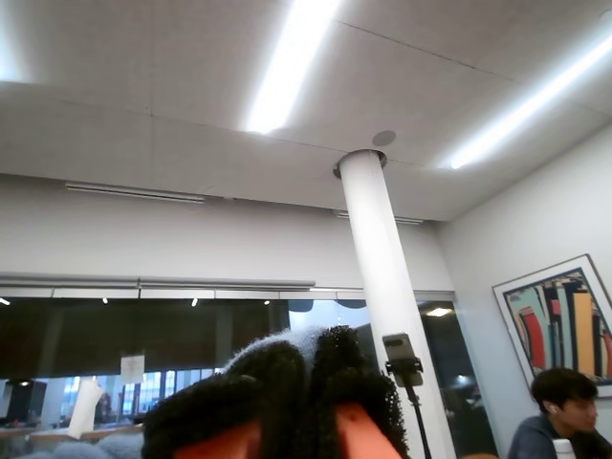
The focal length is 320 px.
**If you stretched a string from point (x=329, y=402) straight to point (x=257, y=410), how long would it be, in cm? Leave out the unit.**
1.9

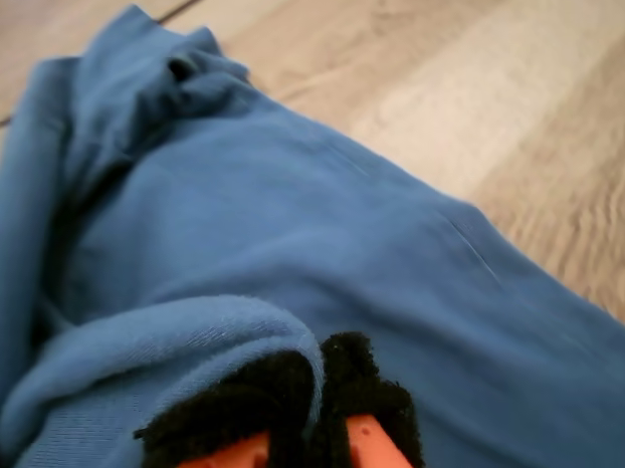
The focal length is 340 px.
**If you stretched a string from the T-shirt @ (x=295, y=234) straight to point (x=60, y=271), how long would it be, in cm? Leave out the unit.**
11.9

